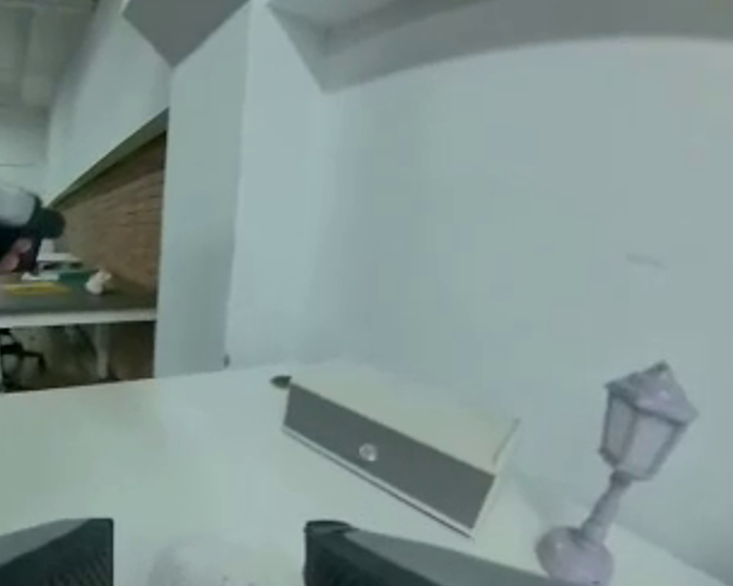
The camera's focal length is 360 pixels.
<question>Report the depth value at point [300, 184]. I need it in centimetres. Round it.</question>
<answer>~76 cm.</answer>
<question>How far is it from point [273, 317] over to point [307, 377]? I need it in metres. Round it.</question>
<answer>~0.35 m.</answer>
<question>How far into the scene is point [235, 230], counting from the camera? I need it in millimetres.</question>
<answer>~656 mm.</answer>
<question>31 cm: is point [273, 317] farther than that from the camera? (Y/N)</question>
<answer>Y.</answer>
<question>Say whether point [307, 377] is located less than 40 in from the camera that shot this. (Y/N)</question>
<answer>Y.</answer>
